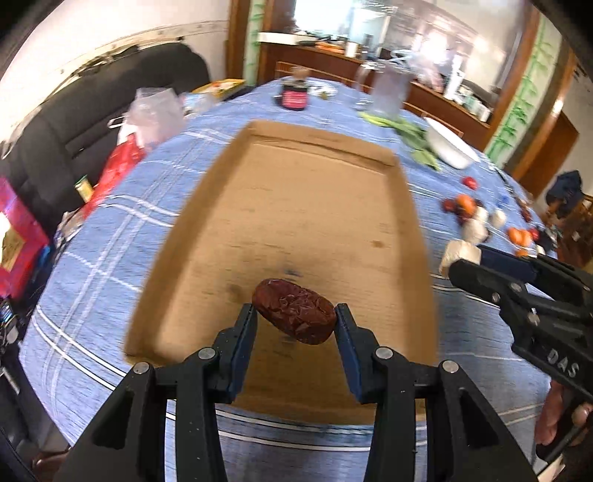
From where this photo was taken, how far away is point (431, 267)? It's about 220 millimetres away.
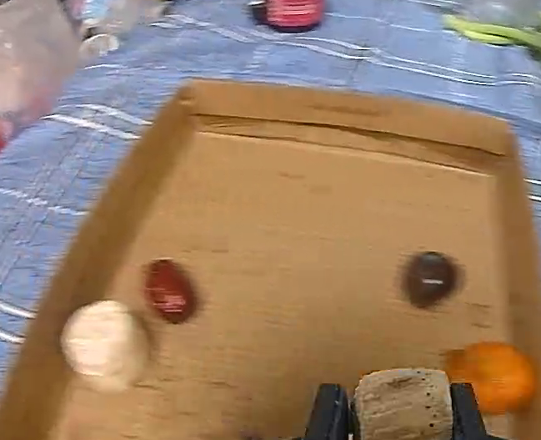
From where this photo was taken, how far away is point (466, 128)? It's about 284 millimetres away.
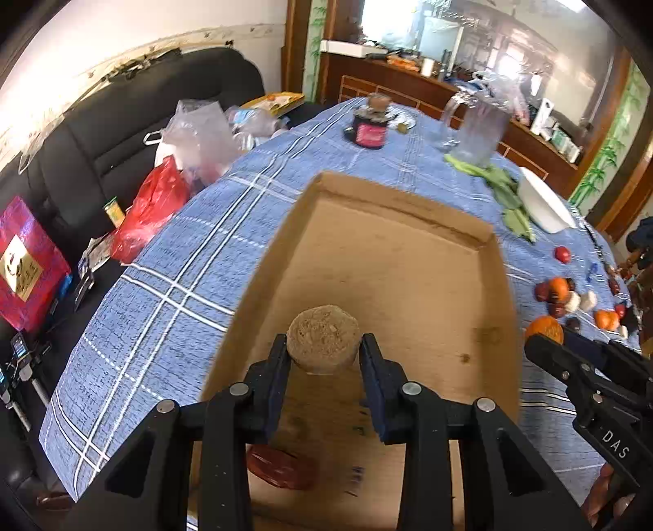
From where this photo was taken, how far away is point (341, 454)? It's about 134 millimetres away.
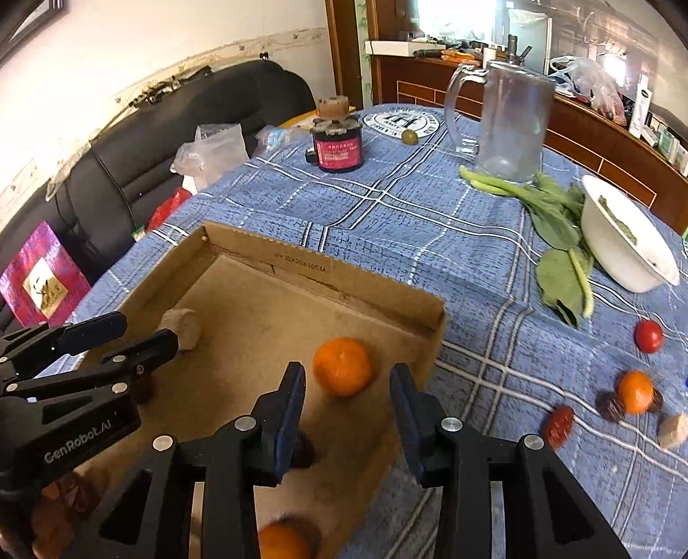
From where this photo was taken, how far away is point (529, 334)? It's about 167 millimetres away.
